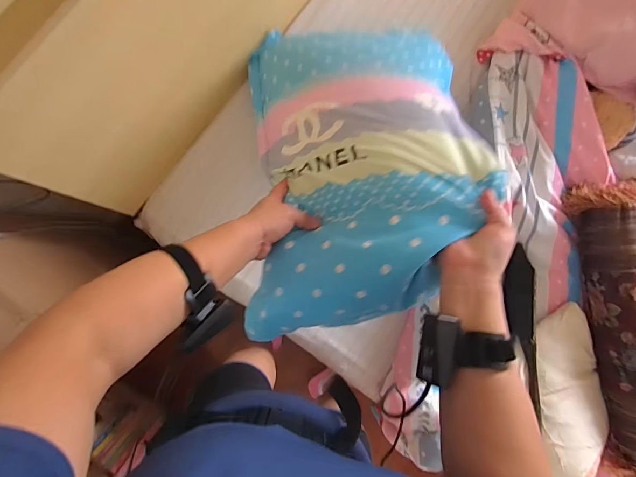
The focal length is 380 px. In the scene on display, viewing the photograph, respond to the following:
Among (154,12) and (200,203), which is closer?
(154,12)

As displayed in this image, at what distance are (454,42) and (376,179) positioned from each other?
59.4 centimetres

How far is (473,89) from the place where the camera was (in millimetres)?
875

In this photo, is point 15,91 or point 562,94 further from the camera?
point 562,94

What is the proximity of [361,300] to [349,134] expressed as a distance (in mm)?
237

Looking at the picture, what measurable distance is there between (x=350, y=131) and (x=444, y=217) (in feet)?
0.627

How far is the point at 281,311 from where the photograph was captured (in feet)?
1.627

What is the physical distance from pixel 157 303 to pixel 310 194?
0.838 ft

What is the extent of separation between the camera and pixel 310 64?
66.6 centimetres

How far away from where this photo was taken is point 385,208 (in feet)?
1.498

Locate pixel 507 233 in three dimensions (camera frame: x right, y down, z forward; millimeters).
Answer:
(206, -5, 410)

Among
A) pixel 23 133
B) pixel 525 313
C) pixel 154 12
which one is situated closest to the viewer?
pixel 23 133

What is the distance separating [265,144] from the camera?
68.4cm

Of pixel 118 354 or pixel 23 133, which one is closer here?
pixel 118 354

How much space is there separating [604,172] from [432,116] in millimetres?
539

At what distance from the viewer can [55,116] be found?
0.506 meters

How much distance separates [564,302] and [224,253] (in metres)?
0.796

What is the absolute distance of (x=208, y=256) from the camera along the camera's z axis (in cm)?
40.5

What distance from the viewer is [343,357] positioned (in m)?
0.835

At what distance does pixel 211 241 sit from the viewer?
0.414 metres

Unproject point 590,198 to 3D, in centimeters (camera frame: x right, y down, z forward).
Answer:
(58.2, -8.5, 80.5)

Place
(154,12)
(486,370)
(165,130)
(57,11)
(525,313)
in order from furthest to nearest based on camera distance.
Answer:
(525,313) → (165,130) → (154,12) → (57,11) → (486,370)

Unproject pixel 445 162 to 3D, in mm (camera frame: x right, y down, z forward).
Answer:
(157, -94, 464)
